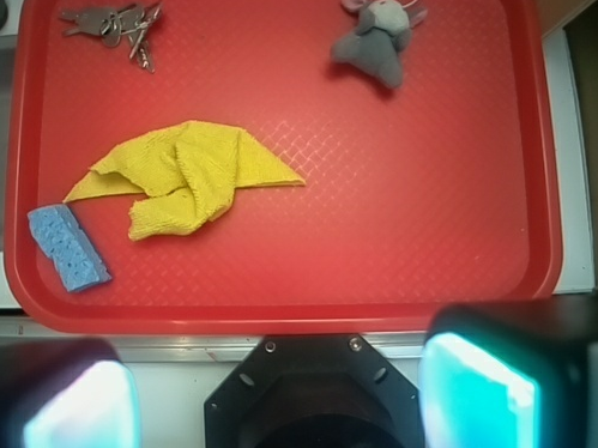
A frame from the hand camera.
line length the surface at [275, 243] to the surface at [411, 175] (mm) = 111
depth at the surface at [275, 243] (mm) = 281
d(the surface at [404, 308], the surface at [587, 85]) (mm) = 226
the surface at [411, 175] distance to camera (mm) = 291
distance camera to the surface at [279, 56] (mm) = 292
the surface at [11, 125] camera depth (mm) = 268
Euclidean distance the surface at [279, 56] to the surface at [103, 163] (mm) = 150
